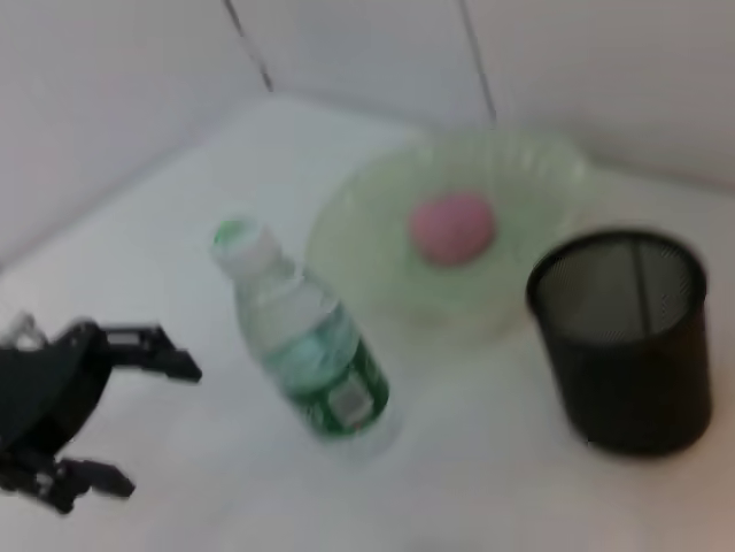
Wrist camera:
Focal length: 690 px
Tell me if pixel (x=163, y=262) is beyond 160 centimeters from the camera.
(1) Yes
(2) No
2
Relative to pixel (x=426, y=265), how far back does pixel (x=2, y=220) sit?
(1) 24.7 centimeters
(2) 5.5 centimeters
(3) 11.7 centimeters
(4) 52.3 centimeters
1
distance from camera to pixel (x=697, y=31)?
(1) 43.0 centimeters
(2) 91.9 centimeters
(3) 20.1 centimeters
(4) 196.8 centimeters
1
Please report the distance between the lens and pixel (x=643, y=170).
(1) 80.6 centimeters
(2) 54.0 centimeters
2
What's the distance from my viewpoint to pixel (x=123, y=61)?
(1) 80.5 centimeters
(2) 138.3 centimeters
1
From where this photo was taken, how far away is pixel (x=29, y=214)?
(1) 80.7 centimeters
(2) 123.6 centimeters
1
